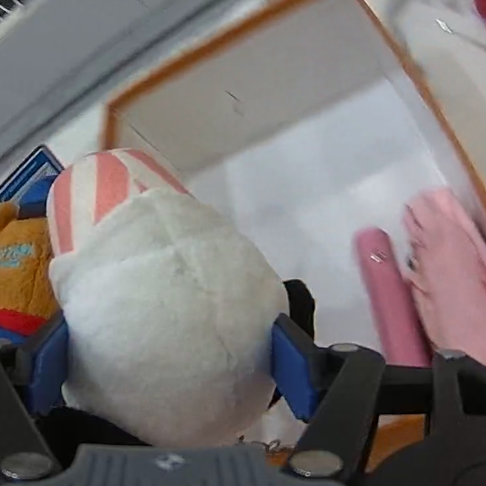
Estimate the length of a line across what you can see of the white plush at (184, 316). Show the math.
Physical span ~ 5.6 cm
Edges: (70, 331), (287, 303)
Span in the image = sqrt((287 - 70)**2 + (331 - 303)**2) = 219 px
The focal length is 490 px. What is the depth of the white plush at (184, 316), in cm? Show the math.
Distance = focal length * physical span / span in the image = 490 * 5.6 / 219 = 12.5 cm
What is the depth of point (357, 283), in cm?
29.7
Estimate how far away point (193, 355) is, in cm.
11.1
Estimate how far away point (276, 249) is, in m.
0.349
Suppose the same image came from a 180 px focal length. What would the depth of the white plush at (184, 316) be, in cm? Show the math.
Distance = focal length * physical span / span in the image = 180 * 5.6 / 219 = 4.6 cm
